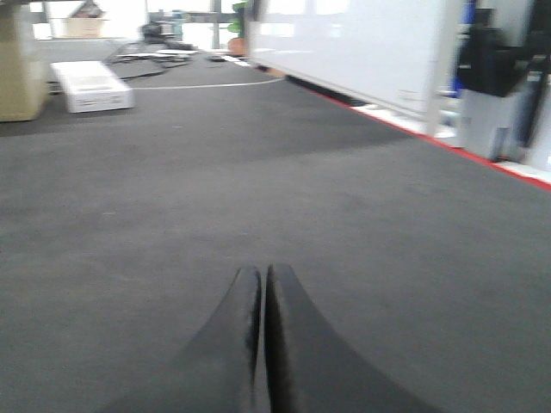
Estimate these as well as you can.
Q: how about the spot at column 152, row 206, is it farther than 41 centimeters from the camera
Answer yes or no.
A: Yes.
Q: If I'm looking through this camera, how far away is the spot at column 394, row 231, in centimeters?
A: Approx. 51.9 centimeters.
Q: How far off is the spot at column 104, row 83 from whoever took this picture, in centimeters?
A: Approx. 115.5 centimeters.
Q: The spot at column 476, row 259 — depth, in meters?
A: Approx. 0.465 meters.
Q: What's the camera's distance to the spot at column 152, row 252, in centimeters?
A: Approx. 46.9 centimeters.
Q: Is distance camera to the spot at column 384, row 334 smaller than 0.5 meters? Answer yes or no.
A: Yes.
